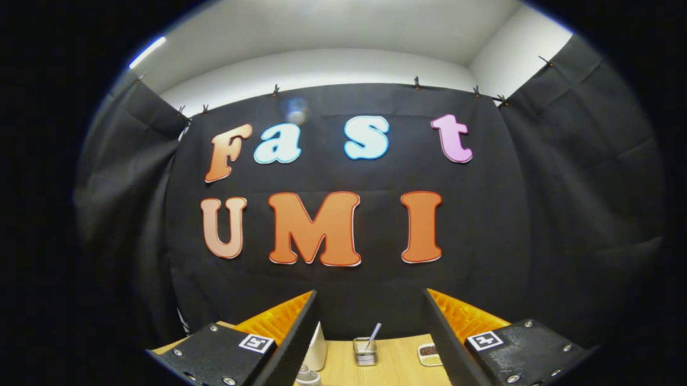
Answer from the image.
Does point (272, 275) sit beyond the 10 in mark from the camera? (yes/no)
Yes.

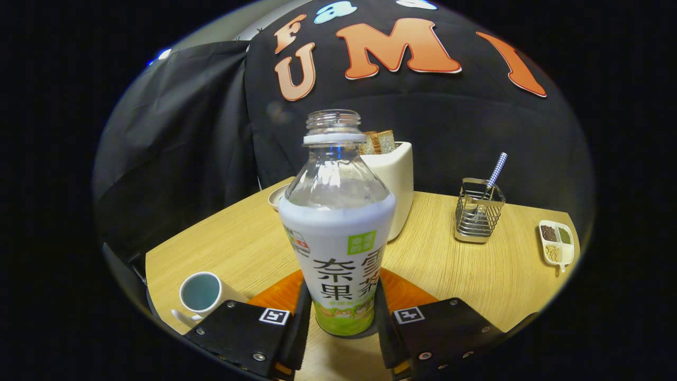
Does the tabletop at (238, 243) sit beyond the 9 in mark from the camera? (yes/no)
Yes.

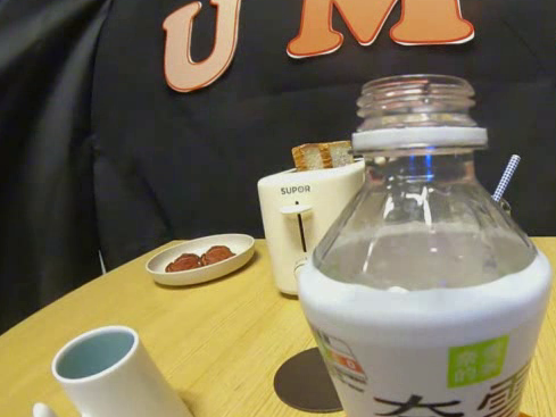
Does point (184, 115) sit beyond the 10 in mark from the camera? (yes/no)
Yes.

